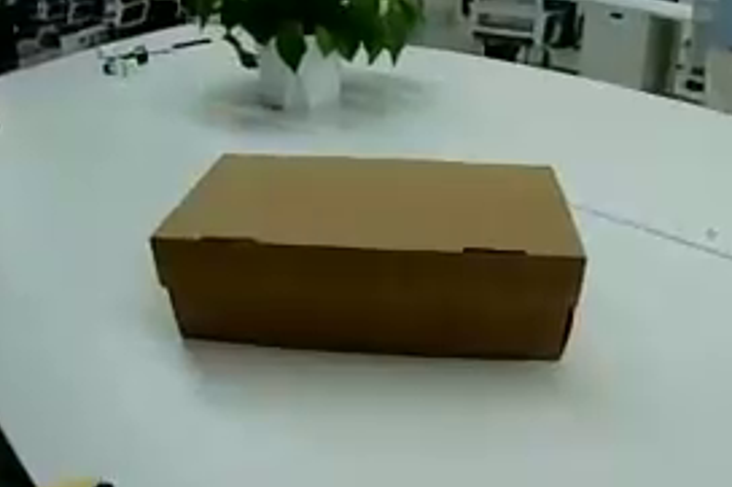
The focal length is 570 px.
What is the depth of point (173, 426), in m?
0.331
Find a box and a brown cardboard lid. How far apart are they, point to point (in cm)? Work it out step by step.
Box: at (294, 251), depth ≈ 36.1 cm
Brown cardboard lid: at (361, 203), depth ≈ 41.2 cm
Gap in the image plane ≈ 5.1 cm
Depth gap = 41.2 - 36.1 = 5.1 cm
Total distance = sqrt(gap in the image plane^2 + depth gap^2) = sqrt(5.1^2 + 5.1^2) = 7.2 cm
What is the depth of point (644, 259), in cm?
53.5
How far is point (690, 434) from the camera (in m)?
0.342
